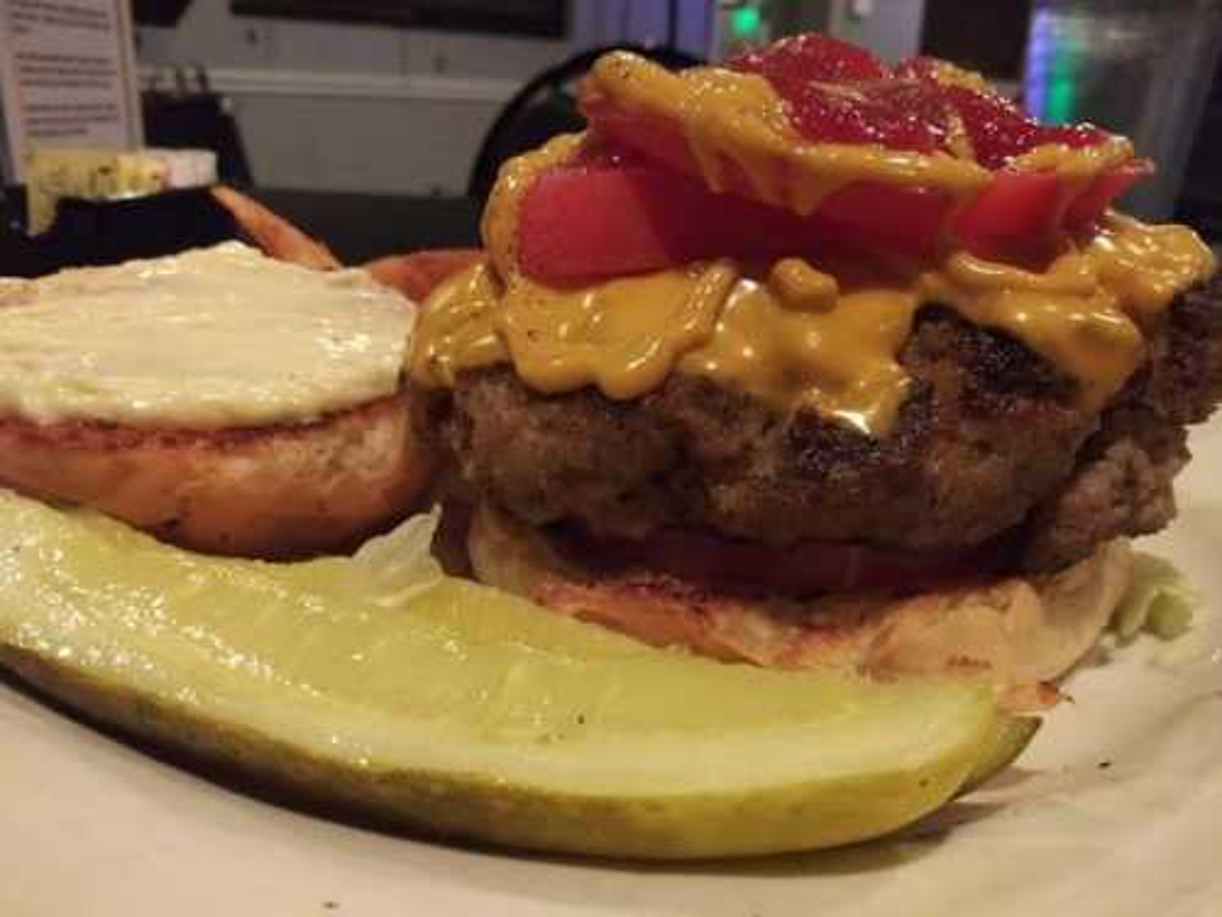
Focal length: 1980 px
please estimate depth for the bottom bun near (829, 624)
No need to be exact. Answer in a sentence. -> I'd say 29 cm.
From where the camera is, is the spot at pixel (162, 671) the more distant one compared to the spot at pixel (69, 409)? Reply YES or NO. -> NO
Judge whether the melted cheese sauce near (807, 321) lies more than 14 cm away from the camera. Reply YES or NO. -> YES
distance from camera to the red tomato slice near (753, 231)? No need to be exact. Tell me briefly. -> About 28 cm.
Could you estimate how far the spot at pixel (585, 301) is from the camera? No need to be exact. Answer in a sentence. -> The spot at pixel (585, 301) sits about 29 cm away.
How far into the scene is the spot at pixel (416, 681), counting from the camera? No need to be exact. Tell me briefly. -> About 25 cm from the camera.
